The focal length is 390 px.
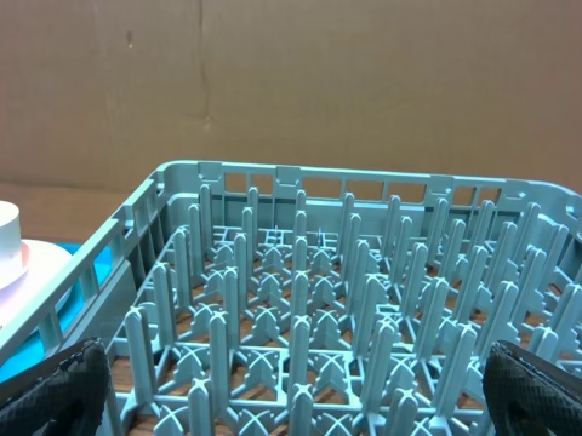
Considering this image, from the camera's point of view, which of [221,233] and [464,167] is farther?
[464,167]

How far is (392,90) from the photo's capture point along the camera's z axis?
53.4cm

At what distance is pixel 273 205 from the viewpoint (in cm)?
47.1

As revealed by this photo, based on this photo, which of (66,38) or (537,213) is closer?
(537,213)

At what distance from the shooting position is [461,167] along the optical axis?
575 millimetres

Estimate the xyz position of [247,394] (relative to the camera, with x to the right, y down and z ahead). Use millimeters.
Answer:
(-31, 129, 288)

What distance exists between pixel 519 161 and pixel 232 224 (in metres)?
0.423

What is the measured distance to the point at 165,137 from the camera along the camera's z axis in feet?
1.918

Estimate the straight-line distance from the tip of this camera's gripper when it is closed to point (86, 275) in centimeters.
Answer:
23.6

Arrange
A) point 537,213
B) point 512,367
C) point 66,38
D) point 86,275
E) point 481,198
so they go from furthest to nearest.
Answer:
point 66,38, point 481,198, point 537,213, point 86,275, point 512,367

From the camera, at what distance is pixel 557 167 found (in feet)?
1.858

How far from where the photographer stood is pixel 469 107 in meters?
0.536

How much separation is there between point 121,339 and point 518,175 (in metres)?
0.562

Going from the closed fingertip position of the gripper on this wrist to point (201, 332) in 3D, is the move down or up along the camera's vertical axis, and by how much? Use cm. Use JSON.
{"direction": "down", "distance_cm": 6.3}

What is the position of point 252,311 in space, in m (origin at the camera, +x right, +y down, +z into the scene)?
(-0.036, 0.088, 0.370)

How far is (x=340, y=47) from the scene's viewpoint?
1.690ft

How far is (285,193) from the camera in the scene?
1.534 ft

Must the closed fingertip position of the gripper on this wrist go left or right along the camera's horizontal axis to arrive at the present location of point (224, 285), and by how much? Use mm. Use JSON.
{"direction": "left", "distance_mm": 48}

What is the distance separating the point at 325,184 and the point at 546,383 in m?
0.497

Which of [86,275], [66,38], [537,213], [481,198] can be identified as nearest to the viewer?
[86,275]

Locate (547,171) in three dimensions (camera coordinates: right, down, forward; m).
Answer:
(0.377, -0.069, 0.570)

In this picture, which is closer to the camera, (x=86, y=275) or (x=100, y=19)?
(x=86, y=275)

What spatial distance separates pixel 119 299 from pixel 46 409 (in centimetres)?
27.5

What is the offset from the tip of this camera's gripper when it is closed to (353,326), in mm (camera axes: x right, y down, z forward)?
(55, 63, 258)

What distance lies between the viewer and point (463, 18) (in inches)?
19.27

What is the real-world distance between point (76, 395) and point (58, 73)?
1.978 feet

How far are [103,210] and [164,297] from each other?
1.057ft
